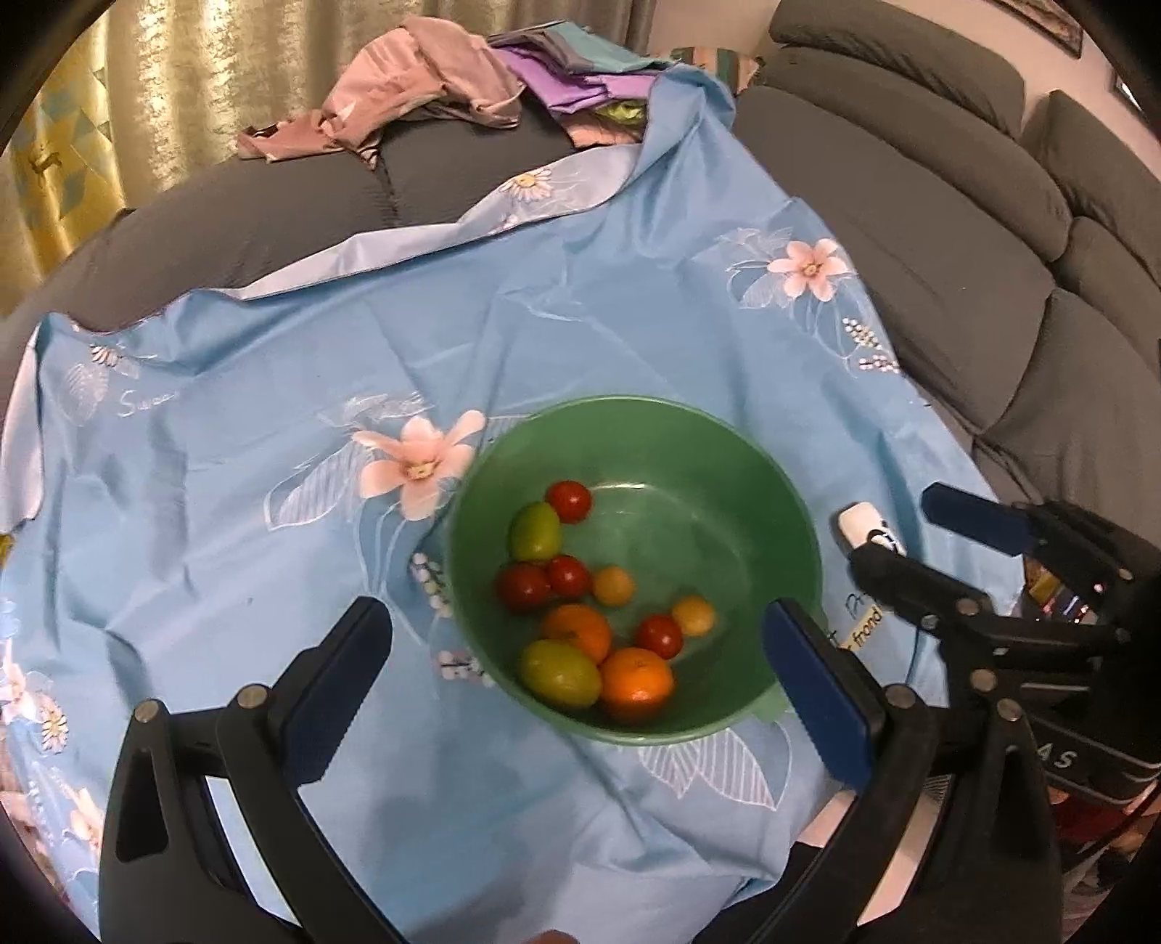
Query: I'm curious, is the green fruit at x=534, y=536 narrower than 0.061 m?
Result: Yes
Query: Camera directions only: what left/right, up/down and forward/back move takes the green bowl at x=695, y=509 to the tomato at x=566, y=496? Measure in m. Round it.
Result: left: 0.09 / up: 0.01 / back: 0.01
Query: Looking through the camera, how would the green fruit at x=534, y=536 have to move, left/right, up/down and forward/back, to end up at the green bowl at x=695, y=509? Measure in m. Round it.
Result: right: 0.11 / up: 0.01 / forward: 0.04
